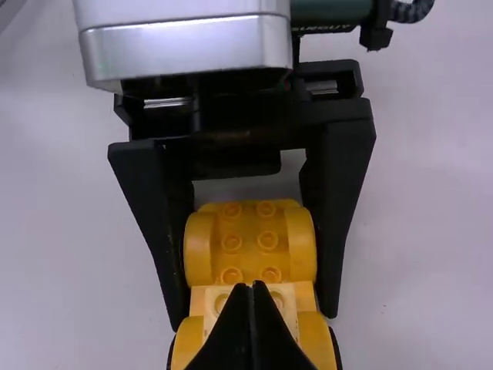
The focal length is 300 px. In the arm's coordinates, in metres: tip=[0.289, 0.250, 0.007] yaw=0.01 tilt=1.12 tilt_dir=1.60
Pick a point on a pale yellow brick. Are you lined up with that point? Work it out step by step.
Pale yellow brick: at (303, 293)
Spot straight below the gripper: (255, 334)
Gap right in the picture ≈ 0.020 m
Gap up in the picture ≈ 0.009 m
Picture right, in the arm's axes = (cos(yaw), sin(yaw)) = (cos(0.01), sin(0.01)) = (1.000, 0.010)
Picture up, in the arm's axes = (-sin(yaw), cos(yaw)) = (-0.010, 1.000)
Move = gap right · picture right + gap up · picture up = 0.020 · (1.000, 0.010) + 0.009 · (-0.010, 1.000) = (0.020, 0.009) m
Goal = tip + move = (0.289, 0.250) + (0.020, 0.009) = (0.309, 0.259) m
Length of the move = √(0.020² + 0.009²) = 0.022 m
Lined up (within 0.02 m)? 0.022 ≥ 0.02, so no
